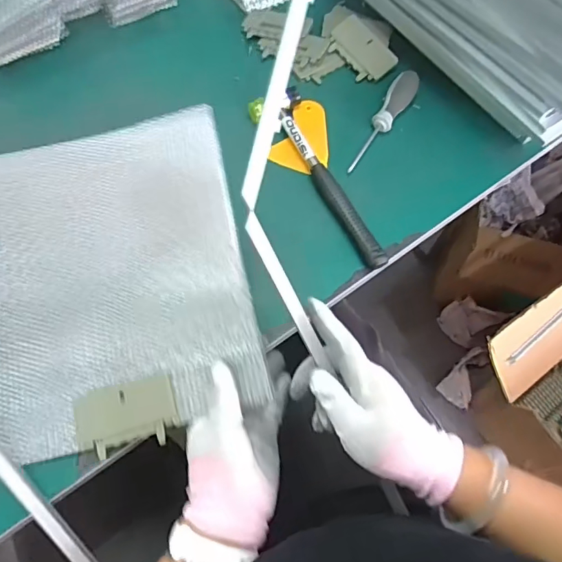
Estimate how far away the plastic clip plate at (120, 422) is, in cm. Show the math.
Edges: (75, 430), (176, 405)
Actual span parallel to the image plane ≈ 8.9 cm
Span in pixels = √((176 - 75)² + (430 - 405)²) = 104 px
Focal length ≈ 490 px
Depth = focal length × actual span / span in pixels = 490 × 8.9 / 104 = 41.9 cm
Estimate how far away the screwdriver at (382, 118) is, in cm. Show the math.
Edges: (408, 70), (350, 173)
Actual span parallel to the image plane ≈ 13.9 cm
Span in pixels = √((408 - 350)² + (173 - 70)²) = 118 px
Depth = focal length × actual span / span in pixels = 490 × 13.9 / 118 = 57.7 cm
